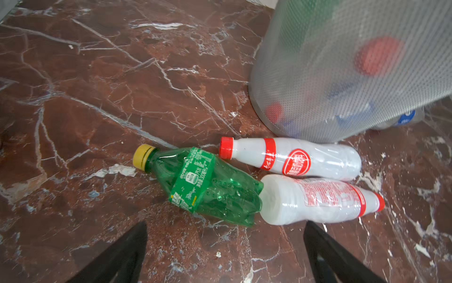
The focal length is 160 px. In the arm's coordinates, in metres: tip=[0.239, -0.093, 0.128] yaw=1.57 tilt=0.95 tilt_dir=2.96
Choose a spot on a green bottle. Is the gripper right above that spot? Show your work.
Green bottle: pixel (204, 186)
Going straight down, the gripper lands at: (199, 229)
Error right in the picture ≈ -0.001 m
Error up in the picture ≈ 0.042 m
Picture right, in the arm's axes = (cos(yaw), sin(yaw)) = (cos(1.57), sin(1.57)) = (0.001, 1.000)
Picture up, in the arm's axes = (-sin(yaw), cos(yaw)) = (-1.000, 0.001)
Move = error right × picture right + error up × picture up = -0.001 × (0.001, 1.000) + 0.042 × (-1.000, 0.001) = (-0.042, -0.001) m
Target = tip + move = (0.239, -0.093) + (-0.042, -0.001) = (0.197, -0.094) m
Length of the move = √((-0.042)² + (-0.001)²) = 0.042 m
Lined up (within 0.02 m)? 0.042 ≥ 0.02, so no
